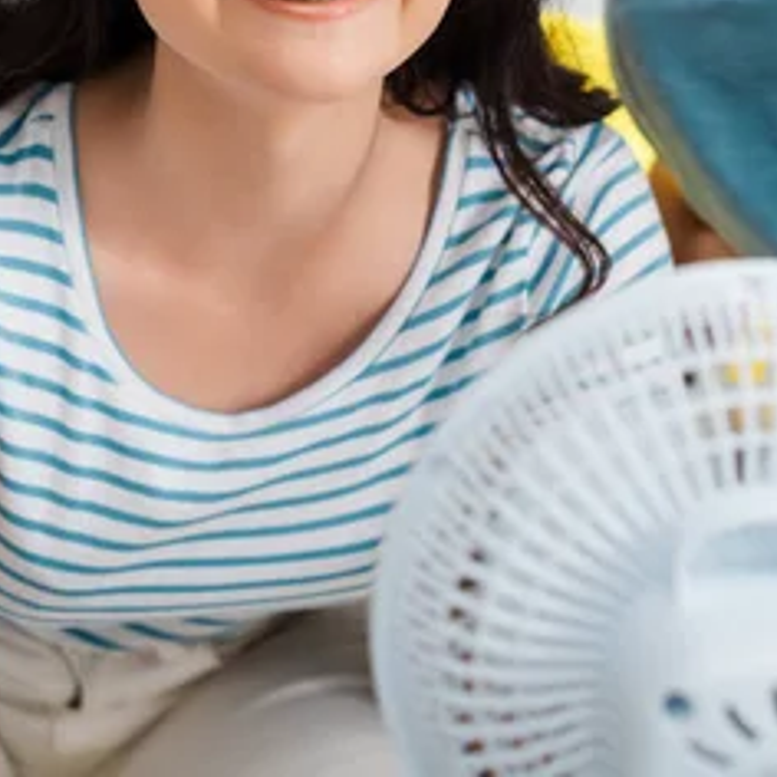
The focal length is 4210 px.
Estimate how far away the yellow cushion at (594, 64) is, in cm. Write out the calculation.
Endpoints: (545, 14), (656, 159)
True size ≈ 10.6 cm
Apparent size = sqrt((656 - 545)^2 + (159 - 14)^2) = 183 px
Depth = focal length * true size / apparent size = 4210 * 10.6 / 183 = 243.9 cm
